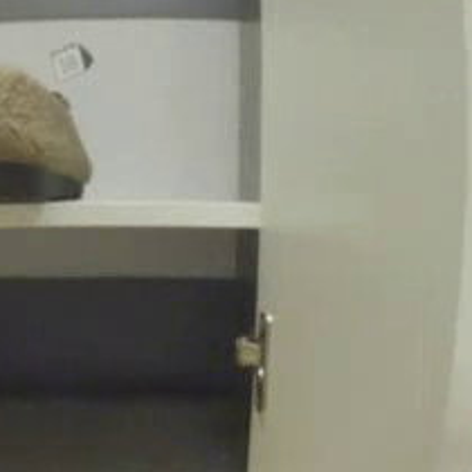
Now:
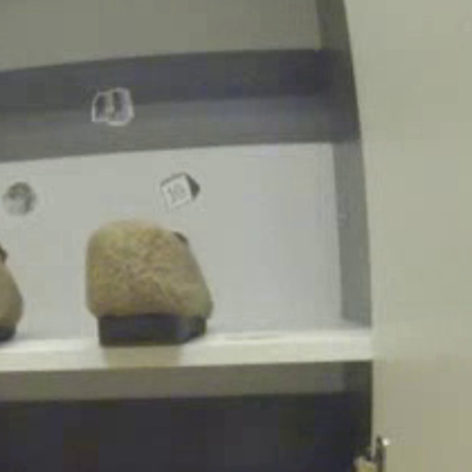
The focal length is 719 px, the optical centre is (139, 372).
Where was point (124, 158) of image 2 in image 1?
[14, 28]
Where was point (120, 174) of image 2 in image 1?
[9, 43]
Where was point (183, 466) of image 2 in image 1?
[58, 355]
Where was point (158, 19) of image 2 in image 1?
out of view
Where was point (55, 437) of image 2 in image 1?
out of view
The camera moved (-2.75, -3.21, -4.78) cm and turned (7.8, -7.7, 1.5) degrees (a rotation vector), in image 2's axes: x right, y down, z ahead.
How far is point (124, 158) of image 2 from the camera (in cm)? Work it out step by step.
Same point in image 1: (14, 28)
Lens distortion: too large to triangulate
Estimated depth ≈ 71.0 cm
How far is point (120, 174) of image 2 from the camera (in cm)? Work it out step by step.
Same point in image 1: (9, 43)
Lens distortion: too large to triangulate
Estimated depth ≈ 71.4 cm
